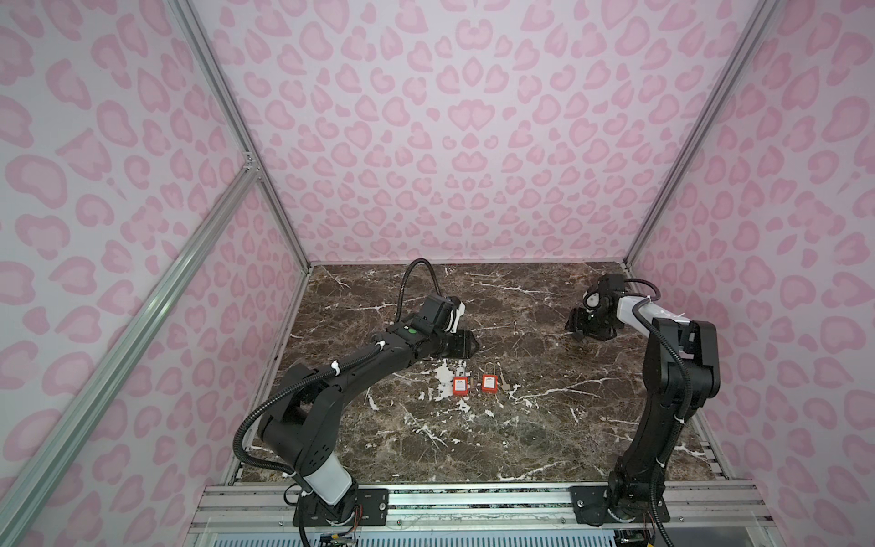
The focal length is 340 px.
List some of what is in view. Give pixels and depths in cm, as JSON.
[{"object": "aluminium base rail", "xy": [489, 509], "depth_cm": 75.9}]
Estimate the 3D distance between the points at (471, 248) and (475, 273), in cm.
9.8
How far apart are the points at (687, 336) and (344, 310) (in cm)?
91.3
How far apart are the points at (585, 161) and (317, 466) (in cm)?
98.8
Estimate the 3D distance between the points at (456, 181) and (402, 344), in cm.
61.2
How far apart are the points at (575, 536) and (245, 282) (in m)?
1.014
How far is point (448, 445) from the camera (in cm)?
83.6
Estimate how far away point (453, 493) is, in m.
0.778
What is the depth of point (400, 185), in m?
1.034
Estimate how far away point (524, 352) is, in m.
0.999
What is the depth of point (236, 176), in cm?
89.1
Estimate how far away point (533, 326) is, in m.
1.054
